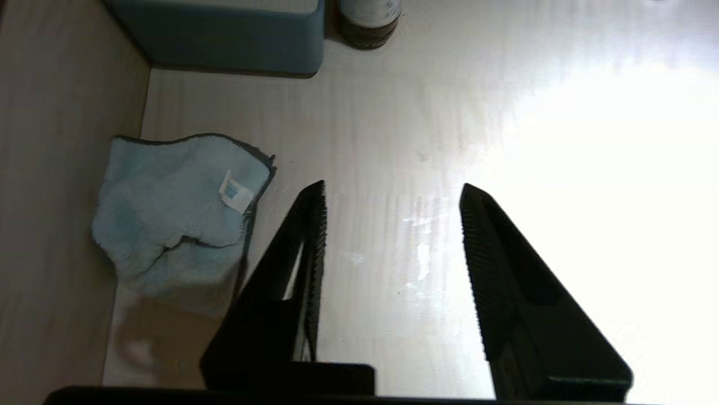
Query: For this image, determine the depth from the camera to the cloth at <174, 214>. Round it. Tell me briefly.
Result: That's 26cm.
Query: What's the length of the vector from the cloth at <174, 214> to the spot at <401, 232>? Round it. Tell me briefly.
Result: ~19cm
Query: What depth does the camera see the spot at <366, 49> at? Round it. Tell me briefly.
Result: It's roughly 37cm from the lens.
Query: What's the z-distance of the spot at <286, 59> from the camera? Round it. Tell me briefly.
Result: About 33cm from the camera.
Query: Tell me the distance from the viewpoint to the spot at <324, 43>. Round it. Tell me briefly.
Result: The camera is 37cm from the spot at <324, 43>.
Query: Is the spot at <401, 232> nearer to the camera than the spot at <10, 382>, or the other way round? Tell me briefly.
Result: The spot at <10, 382> is nearer the lens.
